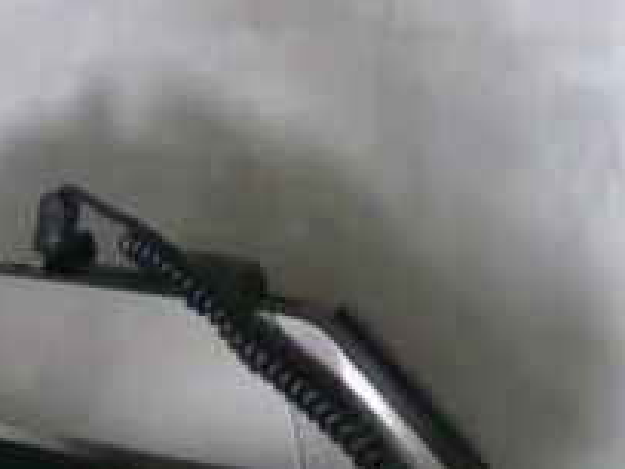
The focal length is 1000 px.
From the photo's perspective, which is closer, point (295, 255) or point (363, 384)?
point (363, 384)

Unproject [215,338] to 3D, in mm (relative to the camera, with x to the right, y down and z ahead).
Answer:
(-54, 56, 558)

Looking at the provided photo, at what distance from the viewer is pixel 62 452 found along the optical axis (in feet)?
1.886

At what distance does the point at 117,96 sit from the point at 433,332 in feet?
1.057

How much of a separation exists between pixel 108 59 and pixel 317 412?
419mm

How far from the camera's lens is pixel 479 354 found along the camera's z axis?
2.560ft

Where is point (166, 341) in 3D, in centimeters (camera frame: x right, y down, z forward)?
(-8.2, 5.9, 56.5)

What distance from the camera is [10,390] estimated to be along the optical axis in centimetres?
58.2

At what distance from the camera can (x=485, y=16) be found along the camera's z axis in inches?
30.25

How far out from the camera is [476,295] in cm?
77.9

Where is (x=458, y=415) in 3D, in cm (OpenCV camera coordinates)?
(10.7, 13.4, 78.4)

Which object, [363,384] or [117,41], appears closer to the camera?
[363,384]

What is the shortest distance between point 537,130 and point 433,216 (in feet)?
0.332

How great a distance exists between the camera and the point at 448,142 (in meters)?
0.778

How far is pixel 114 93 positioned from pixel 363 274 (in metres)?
0.257

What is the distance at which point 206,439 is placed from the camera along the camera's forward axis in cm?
55.9

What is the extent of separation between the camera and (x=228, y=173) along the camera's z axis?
0.817m

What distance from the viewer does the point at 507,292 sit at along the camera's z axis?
2.542 ft

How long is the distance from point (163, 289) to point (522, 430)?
33.5 cm

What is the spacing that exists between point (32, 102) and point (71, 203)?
272 mm
